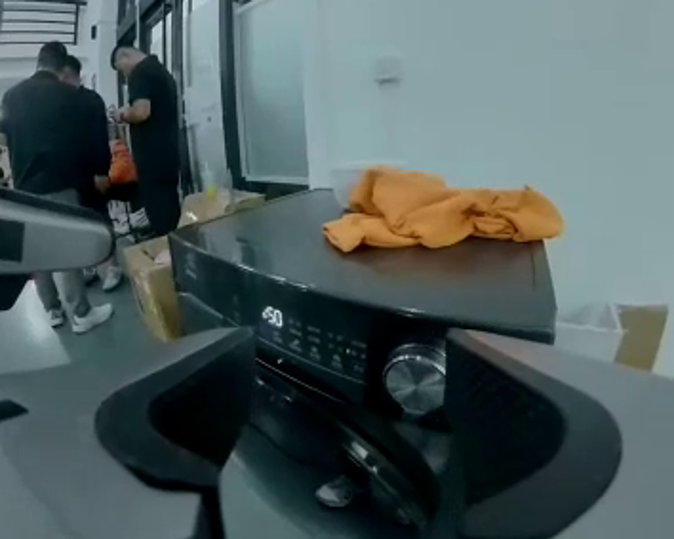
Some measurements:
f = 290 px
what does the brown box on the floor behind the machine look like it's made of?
cardboard
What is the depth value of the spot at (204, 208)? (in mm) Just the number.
1559
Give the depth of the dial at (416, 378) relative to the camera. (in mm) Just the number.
253
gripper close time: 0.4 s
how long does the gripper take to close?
0.4 s
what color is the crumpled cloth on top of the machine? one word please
orange
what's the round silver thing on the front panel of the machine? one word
knob
